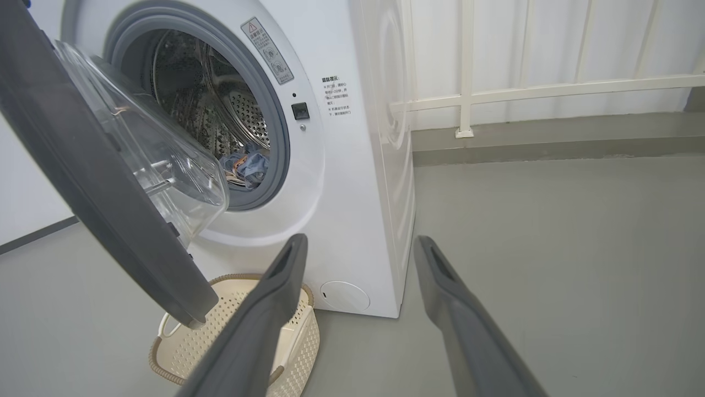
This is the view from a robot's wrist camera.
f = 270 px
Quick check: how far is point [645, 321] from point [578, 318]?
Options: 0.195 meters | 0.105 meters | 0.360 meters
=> 0.105 meters
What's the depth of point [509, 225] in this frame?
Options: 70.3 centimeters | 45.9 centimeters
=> 70.3 centimeters
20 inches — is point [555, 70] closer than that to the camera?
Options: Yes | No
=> No
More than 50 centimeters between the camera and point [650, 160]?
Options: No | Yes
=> Yes
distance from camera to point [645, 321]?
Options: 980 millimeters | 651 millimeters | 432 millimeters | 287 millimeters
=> 432 millimeters
